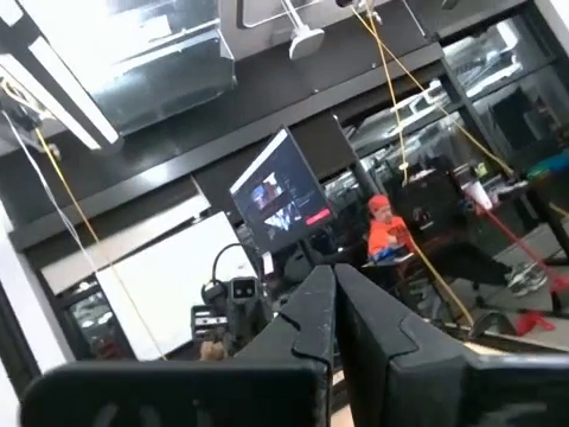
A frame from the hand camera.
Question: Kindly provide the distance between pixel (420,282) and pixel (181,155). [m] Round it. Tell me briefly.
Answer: About 2.2m apart.

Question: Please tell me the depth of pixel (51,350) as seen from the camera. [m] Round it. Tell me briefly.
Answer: Maybe 2.8m.

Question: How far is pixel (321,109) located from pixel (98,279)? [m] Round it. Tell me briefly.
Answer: About 2.3m.

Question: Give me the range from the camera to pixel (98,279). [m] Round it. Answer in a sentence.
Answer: That's 2.9m.

